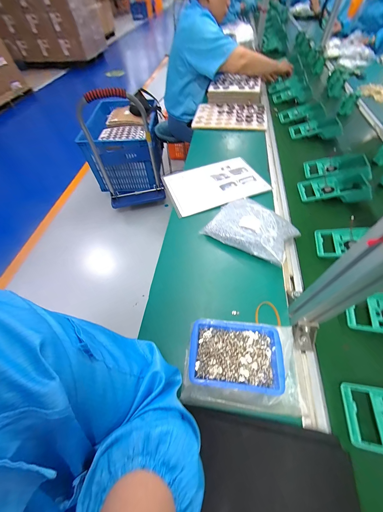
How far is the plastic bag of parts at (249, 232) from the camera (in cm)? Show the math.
Edge pixels: (203, 227), (283, 263)
True size ≈ 22.8 cm
Size in the image = sqrt((283 - 203)^2 + (263 - 227)^2) = 88 px
Focal length ≈ 200 px
Depth = focal length * true size / size in the image = 200 * 22.8 / 88 = 51.8 cm
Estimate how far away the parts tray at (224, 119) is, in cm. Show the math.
Edge pixels: (194, 117), (267, 118)
True size ≈ 33.8 cm
Size in the image = sqrt((267 - 194)^2 + (118 - 117)^2) = 73 px
Depth = focal length * true size / size in the image = 200 * 33.8 / 73 = 92.6 cm
